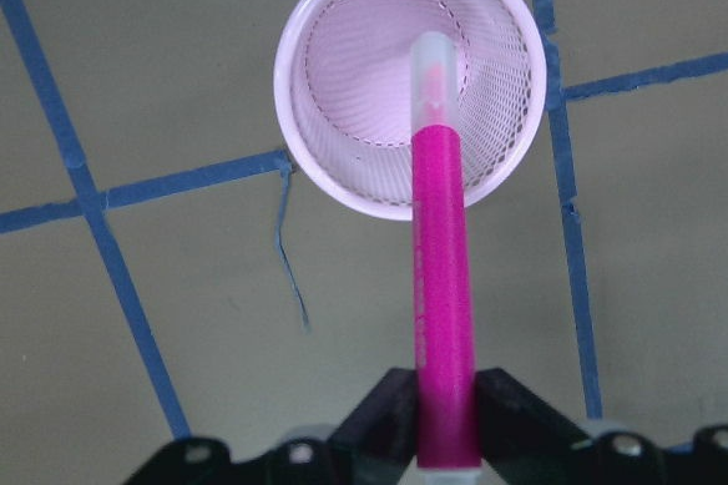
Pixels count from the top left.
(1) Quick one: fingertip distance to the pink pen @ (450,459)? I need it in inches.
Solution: It measures 0.9 inches.
